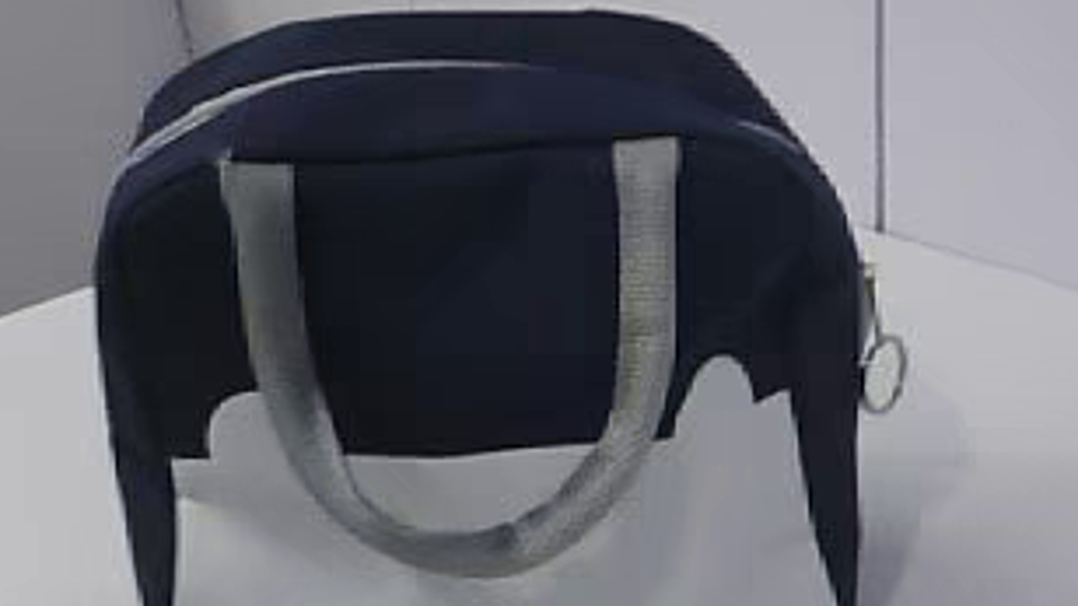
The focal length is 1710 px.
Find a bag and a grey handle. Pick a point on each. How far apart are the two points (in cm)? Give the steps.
Bag: at (484, 303), depth ≈ 49.8 cm
Grey handle: at (257, 190), depth ≈ 48.0 cm
Gap in the image plane ≈ 6.7 cm
Depth gap = 49.8 − 48.0 = 1.8 cm
Total distance = √(gap in the image plane² + depth gap²) = √(6.7² + 1.8²) = 6.9 cm
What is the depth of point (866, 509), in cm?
71.8
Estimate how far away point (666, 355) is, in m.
0.495
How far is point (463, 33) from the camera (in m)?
0.559
